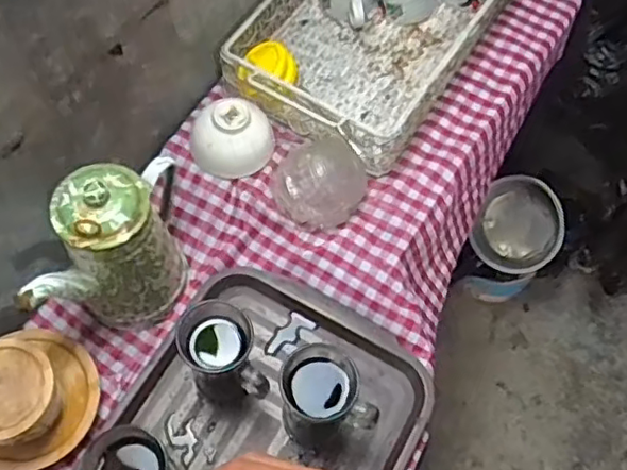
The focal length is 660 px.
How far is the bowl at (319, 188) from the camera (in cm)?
80.9
